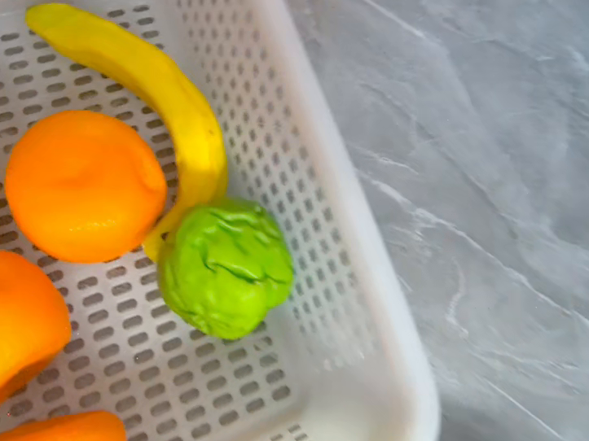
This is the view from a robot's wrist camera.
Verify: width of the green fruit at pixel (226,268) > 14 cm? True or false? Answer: false
